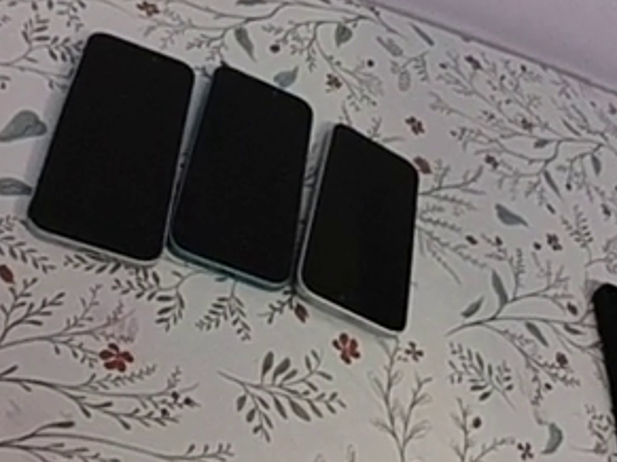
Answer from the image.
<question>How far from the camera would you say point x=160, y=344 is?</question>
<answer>33.5 cm</answer>
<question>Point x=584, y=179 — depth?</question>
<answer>62.0 cm</answer>
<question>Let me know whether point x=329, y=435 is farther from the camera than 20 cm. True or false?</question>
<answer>true</answer>
